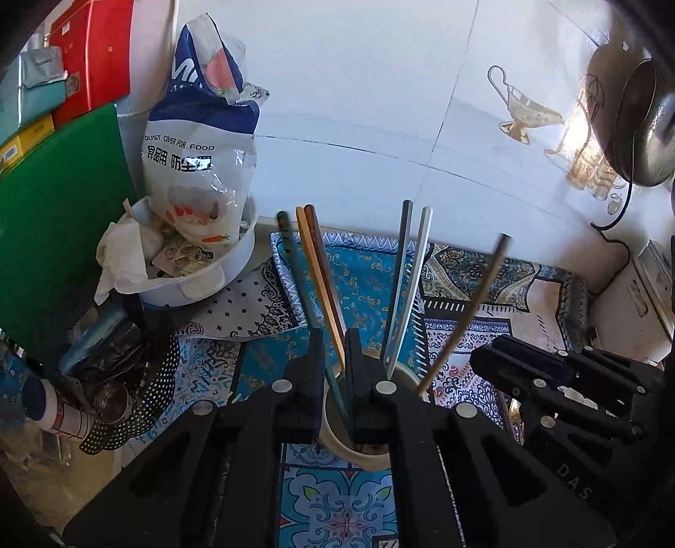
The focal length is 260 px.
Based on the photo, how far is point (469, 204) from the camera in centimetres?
31.8

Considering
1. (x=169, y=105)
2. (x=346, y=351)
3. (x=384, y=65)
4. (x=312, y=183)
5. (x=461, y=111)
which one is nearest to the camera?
(x=346, y=351)

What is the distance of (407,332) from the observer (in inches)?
12.88

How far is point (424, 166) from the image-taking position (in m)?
0.289

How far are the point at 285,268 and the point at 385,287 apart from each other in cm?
14.8

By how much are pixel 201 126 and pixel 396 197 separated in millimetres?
249

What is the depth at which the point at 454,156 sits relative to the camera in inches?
10.73

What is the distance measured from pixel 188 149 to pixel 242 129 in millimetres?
50

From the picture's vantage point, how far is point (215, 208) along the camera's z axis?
21.5 cm

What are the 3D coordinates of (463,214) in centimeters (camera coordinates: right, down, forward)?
(17.6, -8.1, 33.1)

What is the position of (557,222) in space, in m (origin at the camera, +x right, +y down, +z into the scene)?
(0.360, -0.080, 0.307)

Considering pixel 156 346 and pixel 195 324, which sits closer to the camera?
pixel 156 346

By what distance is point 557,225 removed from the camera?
31.1cm

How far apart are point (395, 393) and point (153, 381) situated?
243 mm

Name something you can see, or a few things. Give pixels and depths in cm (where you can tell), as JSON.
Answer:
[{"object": "printed plastic bag", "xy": [198, 139], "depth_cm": 17.0}, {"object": "dark green chopstick", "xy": [302, 290]}, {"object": "white bowl", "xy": [236, 261], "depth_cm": 25.5}]

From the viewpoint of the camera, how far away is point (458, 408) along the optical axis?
0.065 metres

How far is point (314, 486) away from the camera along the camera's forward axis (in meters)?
0.188

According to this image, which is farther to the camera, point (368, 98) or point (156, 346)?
point (368, 98)
